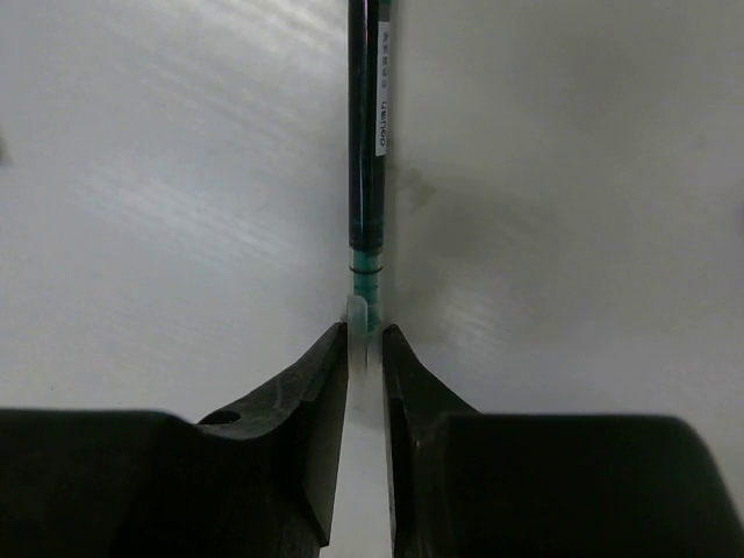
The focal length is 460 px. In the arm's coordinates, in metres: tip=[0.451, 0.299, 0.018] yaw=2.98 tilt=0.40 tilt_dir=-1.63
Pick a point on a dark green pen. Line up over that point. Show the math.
Dark green pen: at (369, 140)
Spot straight below the gripper: (364, 334)
Offset right in the picture ≈ 0.003 m
Offset up in the picture ≈ 0.063 m
Picture right, in the arm's axes = (cos(yaw), sin(yaw)) = (cos(2.98), sin(2.98)) = (-0.987, 0.161)
Picture up, in the arm's axes = (-sin(yaw), cos(yaw)) = (-0.161, -0.987)
Move = offset right × picture right + offset up × picture up = 0.003 × (-0.987, 0.161) + 0.063 × (-0.161, -0.987) = (-0.013, -0.062) m
New position = tip + move = (0.451, 0.299) + (-0.013, -0.062) = (0.438, 0.237) m
Distance to move = √((-0.013)² + (-0.062)²) = 0.063 m
Lined up before moving (within 0.02 m)? 0.063 ≥ 0.02, so no
